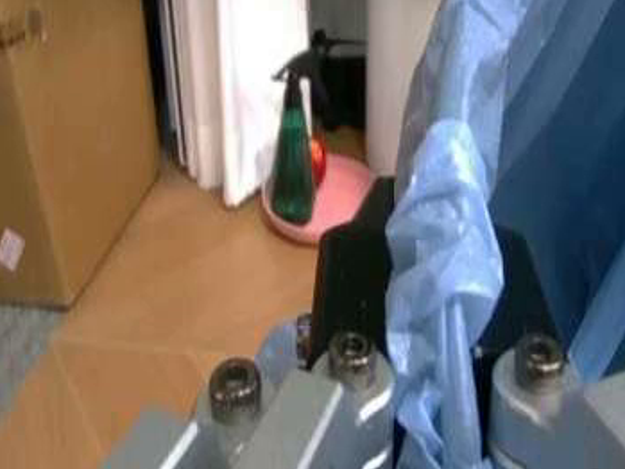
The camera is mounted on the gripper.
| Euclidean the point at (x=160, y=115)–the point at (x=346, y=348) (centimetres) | 110.9 |
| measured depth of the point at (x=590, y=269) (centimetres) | 21.8 |
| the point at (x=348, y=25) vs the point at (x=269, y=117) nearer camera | point at (x=269, y=117) |
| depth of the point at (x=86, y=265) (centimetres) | 90.6 |
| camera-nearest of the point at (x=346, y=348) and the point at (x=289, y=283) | point at (x=346, y=348) |
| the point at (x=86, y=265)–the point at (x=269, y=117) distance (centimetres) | 34.6 |
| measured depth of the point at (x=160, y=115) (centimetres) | 114.7 |
